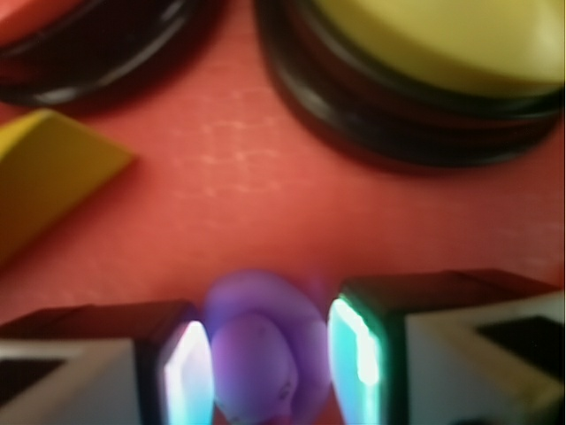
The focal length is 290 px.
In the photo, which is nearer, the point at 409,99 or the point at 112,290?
the point at 409,99

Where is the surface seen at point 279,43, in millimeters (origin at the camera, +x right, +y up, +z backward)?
(2, 38, -63)

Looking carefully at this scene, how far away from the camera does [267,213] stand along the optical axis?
0.241 ft

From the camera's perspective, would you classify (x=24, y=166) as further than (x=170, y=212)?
No

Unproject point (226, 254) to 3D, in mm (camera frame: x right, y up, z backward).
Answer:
(-11, -9, -73)

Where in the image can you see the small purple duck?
(256, 363)

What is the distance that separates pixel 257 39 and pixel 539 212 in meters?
0.087

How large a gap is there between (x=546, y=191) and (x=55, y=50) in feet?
0.415

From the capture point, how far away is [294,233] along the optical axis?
7.3 cm

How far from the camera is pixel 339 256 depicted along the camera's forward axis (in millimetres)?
72

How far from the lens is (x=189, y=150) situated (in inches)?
2.98

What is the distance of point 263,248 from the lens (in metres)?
0.073

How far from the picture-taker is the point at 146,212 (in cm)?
7.5

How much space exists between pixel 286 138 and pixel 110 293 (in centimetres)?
6.1

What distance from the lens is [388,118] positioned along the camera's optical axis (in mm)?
60

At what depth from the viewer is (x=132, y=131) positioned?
77mm

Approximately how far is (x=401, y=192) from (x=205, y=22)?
0.227 ft
